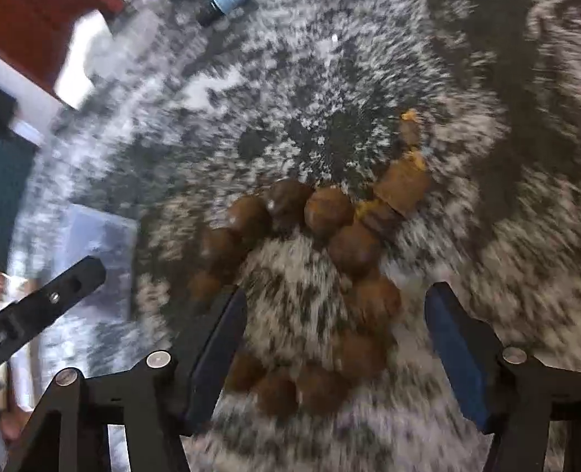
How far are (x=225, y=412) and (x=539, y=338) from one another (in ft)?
0.452

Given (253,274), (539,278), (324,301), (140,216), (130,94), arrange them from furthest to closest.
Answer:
1. (130,94)
2. (140,216)
3. (253,274)
4. (324,301)
5. (539,278)

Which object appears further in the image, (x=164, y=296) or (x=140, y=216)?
(x=140, y=216)

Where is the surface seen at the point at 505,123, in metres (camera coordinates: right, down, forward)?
(0.091, -0.047, 0.120)

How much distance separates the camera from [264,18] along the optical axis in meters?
0.231

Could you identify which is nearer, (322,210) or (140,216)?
(322,210)

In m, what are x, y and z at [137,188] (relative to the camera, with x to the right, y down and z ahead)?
(-0.114, -0.033, 0.235)

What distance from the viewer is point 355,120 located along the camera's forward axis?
15.8 cm

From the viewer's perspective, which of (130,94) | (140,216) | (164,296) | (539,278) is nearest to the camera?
(539,278)

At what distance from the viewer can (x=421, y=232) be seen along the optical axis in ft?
0.417

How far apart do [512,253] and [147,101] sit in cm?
30.1

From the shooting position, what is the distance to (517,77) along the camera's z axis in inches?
4.78

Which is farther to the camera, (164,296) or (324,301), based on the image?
(164,296)

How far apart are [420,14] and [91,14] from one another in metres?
0.470

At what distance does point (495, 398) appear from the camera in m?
0.060

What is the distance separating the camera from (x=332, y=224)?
140 mm

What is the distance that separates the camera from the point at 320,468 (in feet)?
0.385

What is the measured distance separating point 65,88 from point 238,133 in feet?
1.333

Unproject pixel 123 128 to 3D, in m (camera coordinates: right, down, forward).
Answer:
(-0.159, -0.094, 0.282)

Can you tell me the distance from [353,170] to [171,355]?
0.359 feet

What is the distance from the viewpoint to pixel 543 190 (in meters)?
0.105

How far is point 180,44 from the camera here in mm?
288

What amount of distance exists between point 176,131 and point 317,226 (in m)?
0.149
